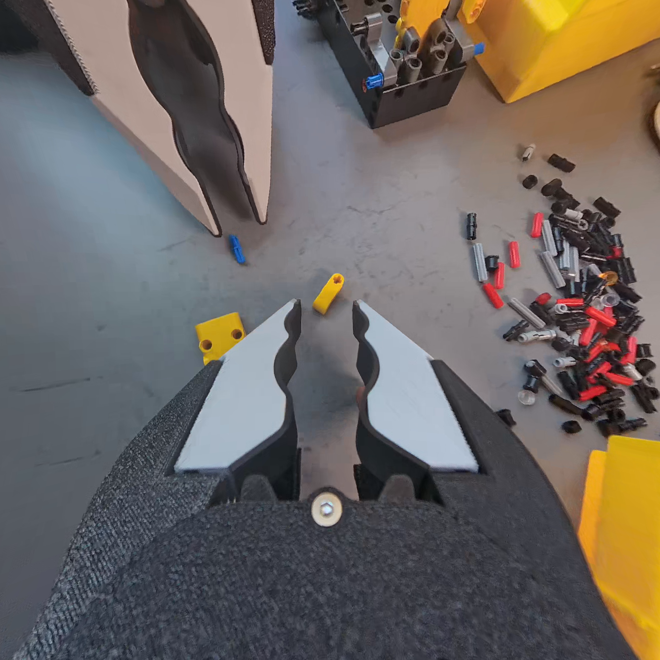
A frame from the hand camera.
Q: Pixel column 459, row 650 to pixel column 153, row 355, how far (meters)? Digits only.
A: 0.159
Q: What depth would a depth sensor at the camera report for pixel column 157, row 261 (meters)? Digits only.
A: 0.155
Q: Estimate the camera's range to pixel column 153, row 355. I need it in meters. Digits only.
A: 0.147
